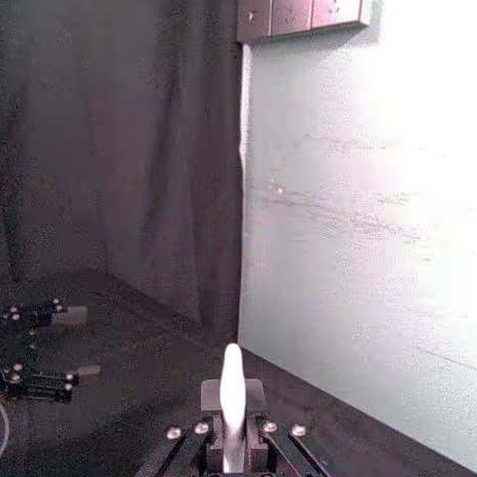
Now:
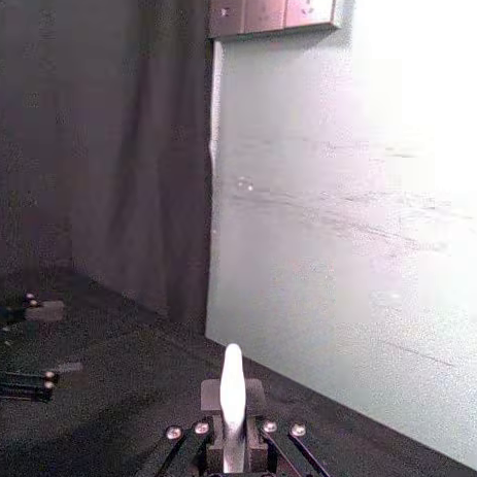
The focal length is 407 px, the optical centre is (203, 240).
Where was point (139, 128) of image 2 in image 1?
[169, 134]
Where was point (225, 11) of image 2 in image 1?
[252, 15]
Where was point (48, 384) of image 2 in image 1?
[68, 386]
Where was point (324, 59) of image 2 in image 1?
[352, 58]
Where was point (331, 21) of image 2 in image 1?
[358, 19]
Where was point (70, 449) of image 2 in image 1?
[90, 448]
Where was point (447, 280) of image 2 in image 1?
out of view
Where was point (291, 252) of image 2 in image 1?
[322, 256]
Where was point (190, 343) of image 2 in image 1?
[214, 348]
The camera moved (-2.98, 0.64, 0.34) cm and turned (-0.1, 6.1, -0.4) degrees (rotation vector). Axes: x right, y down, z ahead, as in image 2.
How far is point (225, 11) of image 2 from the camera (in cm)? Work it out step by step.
Match in image 1: (252, 15)
Lens distortion: small
Corrected for the turn = (252, 15) rotated by (0.1, -6.1, 0.4) degrees = (210, 16)
Disparity in x = 210 - 225 = -15 px
Pixels from centre = 210 - 203 = 7 px
Depth = (focal length * move right - pixels from centre * move ahead) / disparity = (407 * (-2.98) - 7 * 0.34) / (-15) = (-1212.86 - 2.38) / (-15) = -1215.24 / (-15) = 81.0 cm
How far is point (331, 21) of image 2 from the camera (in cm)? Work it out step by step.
Match in image 1: (358, 19)
Lens distortion: small
Corrected for the turn = (358, 19) rotated by (0.1, -6.1, 0.4) degrees = (312, 26)
Disparity in x = 312 - 331 = -19 px
Pixels from centre = 312 - 203 = 109 px
Depth = (focal length * move right - pixels from centre * move ahead) / disparity = (407 * (-2.98) - 109 * 0.34) / (-19) = (-1212.86 - 37.06) / (-19) = -1249.92 / (-19) = 65.8 cm
